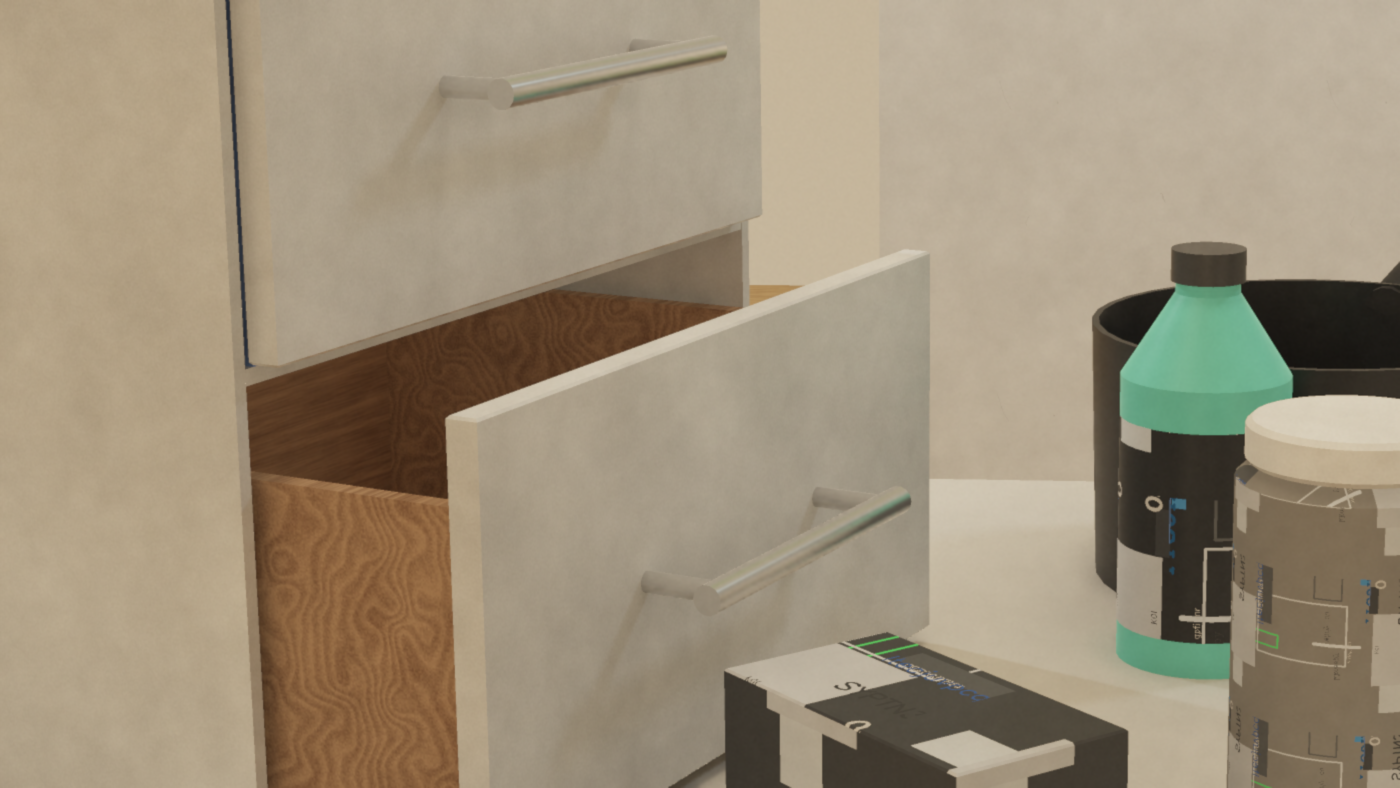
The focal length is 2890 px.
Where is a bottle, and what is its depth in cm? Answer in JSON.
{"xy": [1188, 463], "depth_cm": 114.5}
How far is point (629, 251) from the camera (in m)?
1.125
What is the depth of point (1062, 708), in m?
0.936
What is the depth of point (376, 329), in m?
0.986
